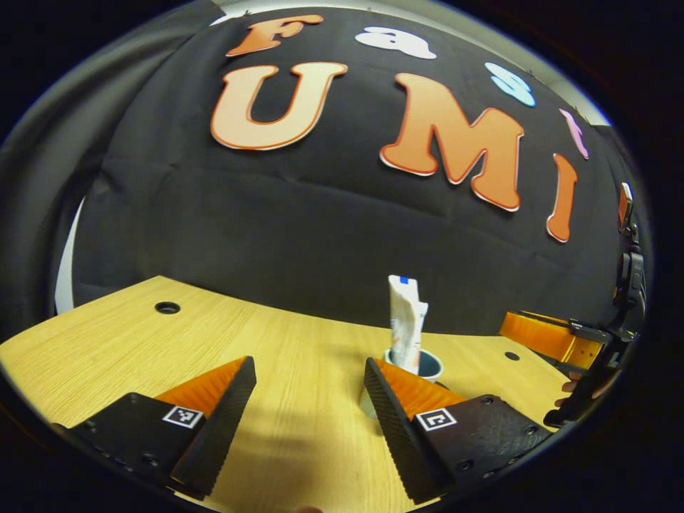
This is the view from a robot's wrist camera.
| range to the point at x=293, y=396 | 23.1 centimeters |
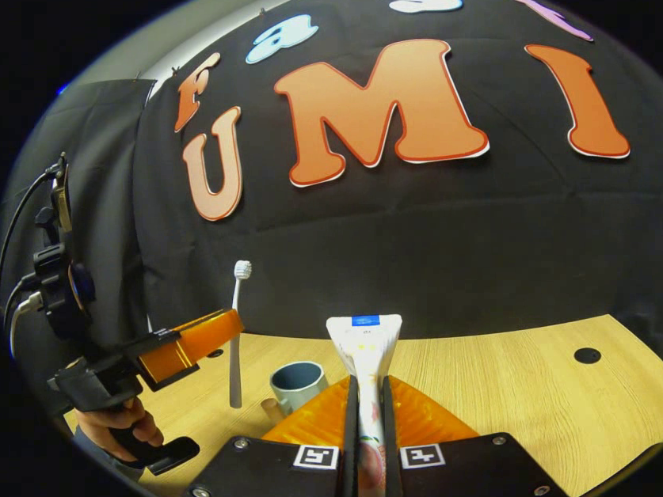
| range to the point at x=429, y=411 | 8.3 centimeters |
